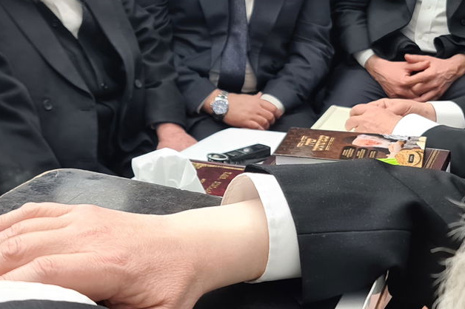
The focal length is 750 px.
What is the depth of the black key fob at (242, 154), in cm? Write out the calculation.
Edge pixels: (208, 161), (270, 149)
Real span ~ 11.4 cm
Apparent span = sqrt((270 - 208)**2 + (161 - 149)**2) = 63 px
Depth = focal length * real span / apparent span = 750 * 11.4 / 63 = 135.7 cm
